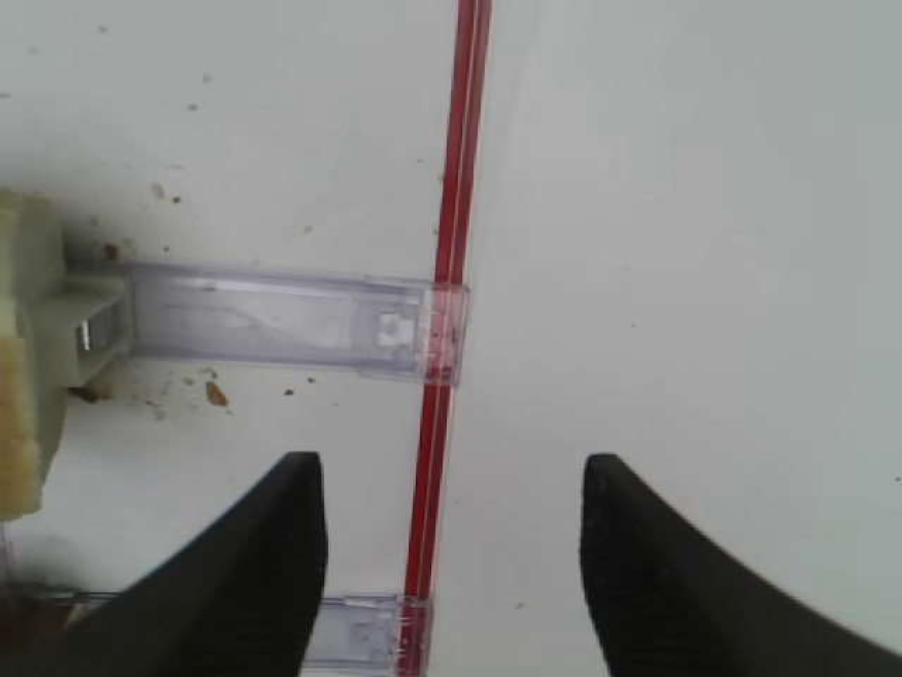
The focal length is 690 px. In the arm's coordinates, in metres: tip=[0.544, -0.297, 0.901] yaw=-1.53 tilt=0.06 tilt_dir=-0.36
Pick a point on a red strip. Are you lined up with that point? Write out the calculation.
Red strip: at (448, 247)
Where the gripper would land: (443, 289)
Offset right in the image ~ 0.002 m
Offset up in the image ~ 0.015 m
Image right, in the arm's axes = (cos(yaw), sin(yaw)) = (cos(-1.53), sin(-1.53)) = (0.041, -0.999)
Image up, in the arm's axes = (-sin(yaw), cos(yaw)) = (0.999, 0.041)
Move = offset right * image right + offset up * image up = 0.002 * (0.041, -0.999) + 0.015 * (0.999, 0.041) = (0.015, -0.001) m
Target = tip + move = (0.544, -0.297) + (0.015, -0.001) = (0.559, -0.298) m
Distance to move = sqrt(0.015**2 + (-0.001)**2) = 0.015 m
Lined up (within 0.02 m)? 0.015 < 0.02, so yes
